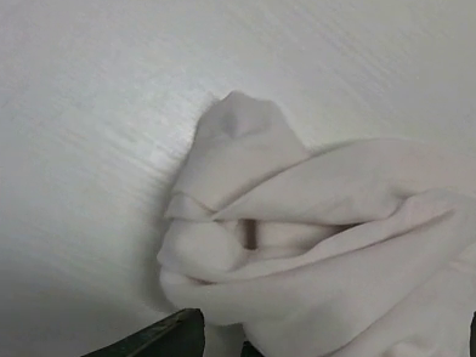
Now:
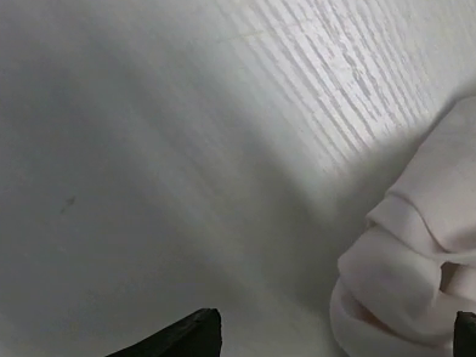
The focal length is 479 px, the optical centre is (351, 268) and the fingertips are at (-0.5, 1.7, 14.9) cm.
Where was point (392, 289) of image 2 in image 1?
[195, 253]
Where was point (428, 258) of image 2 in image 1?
[207, 222]
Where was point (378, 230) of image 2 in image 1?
[174, 221]
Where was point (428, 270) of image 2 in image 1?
[213, 230]
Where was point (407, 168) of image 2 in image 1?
[180, 175]
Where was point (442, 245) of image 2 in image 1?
[218, 211]
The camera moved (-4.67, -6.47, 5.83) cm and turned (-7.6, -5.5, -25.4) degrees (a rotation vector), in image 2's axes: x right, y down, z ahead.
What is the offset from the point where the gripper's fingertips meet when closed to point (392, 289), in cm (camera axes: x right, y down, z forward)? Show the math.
In image 1: (195, 253)
Lens distortion: small
Corrected for the turn = (195, 253) rotated by (7.6, 5.5, 25.4) degrees = (275, 136)
Parallax in y = 136 - 289 = -153 px
Pixels from centre = 136 - 268 = -132 px
Depth = (focal length × move down - pixels from centre × move ahead) / parallax = (479 × (-6.47) - (-132) × 5.83) / (-153) = (-3099.13 - (-769.56)) / (-153) = -2329.57 / (-153) = 15.2 cm
Right of the camera = (x - centre x) × depth / focal length = (392 - 351) × 15.2 / 479 = 1.3 cm
Down from the camera = (y - centre y) × depth / focal length = (289 - 268) × 15.2 / 479 = 0.7 cm
From the fingertips = (right, down, depth) - fingertips = (1.3, 0.7, 15.2) - (-0.5, 1.7, 14.9) = (1.8, -1.0, 0.3) cm
Between the fingers? maybe
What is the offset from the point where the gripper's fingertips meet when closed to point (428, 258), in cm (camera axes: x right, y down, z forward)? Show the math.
In image 1: (207, 222)
Lens distortion: small
Corrected for the turn = (207, 222) rotated by (7.6, 5.5, 25.4) degrees = (299, 112)
Parallax in y = 112 - 258 = -146 px
Pixels from centre = 112 - 268 = -156 px
Depth = (focal length × move down - pixels from centre × move ahead) / parallax = (479 × (-6.47) - (-156) × 5.83) / (-146) = (-3099.13 - (-909.48)) / (-146) = -2189.65 / (-146) = 15.0 cm
Right of the camera = (x - centre x) × depth / focal length = (428 - 351) × 15.0 / 479 = 2.4 cm
Down from the camera = (y - centre y) × depth / focal length = (258 - 268) × 15.0 / 479 = -0.3 cm
From the fingertips = (right, down, depth) - fingertips = (2.4, -0.3, 15.0) - (-0.5, 1.7, 14.9) = (2.9, -2.0, 0.1) cm
Between the fingers? no
